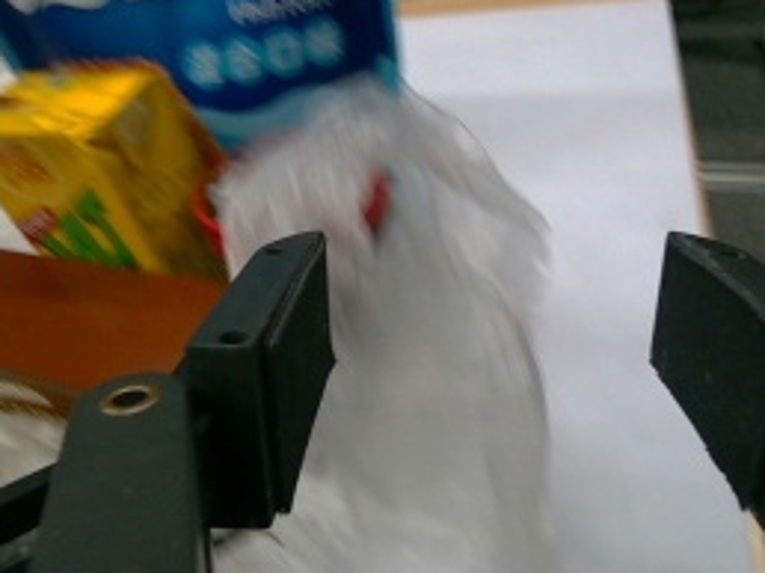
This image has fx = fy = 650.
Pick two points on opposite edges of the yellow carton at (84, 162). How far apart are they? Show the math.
Actual span ≈ 6.9 cm
Endpoints: (84, 66), (84, 259)
Span in the image = 259 - 66 = 193 px
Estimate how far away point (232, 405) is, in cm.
7.1
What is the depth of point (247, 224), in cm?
19.6
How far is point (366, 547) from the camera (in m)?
0.184
